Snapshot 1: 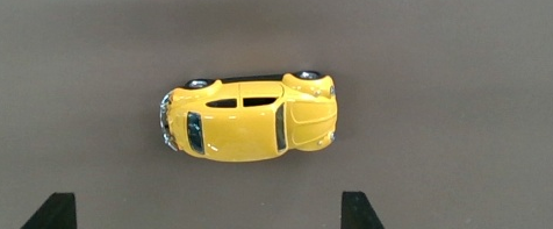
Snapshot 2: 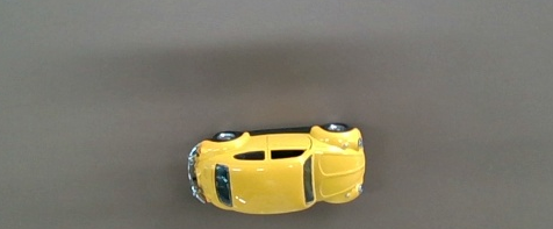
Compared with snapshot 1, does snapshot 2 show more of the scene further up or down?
Up
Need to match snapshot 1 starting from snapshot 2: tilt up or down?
Down
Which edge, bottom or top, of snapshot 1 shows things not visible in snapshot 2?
Bottom
